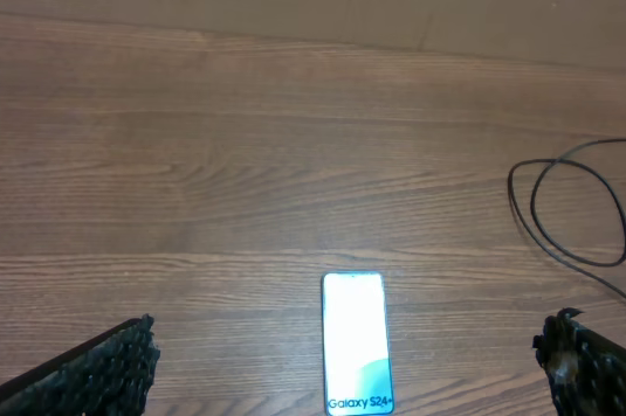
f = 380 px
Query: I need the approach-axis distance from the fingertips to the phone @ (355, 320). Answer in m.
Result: 0.272 m or so.
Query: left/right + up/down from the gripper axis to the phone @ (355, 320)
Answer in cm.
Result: Move 2.1 cm right and 24.6 cm down.
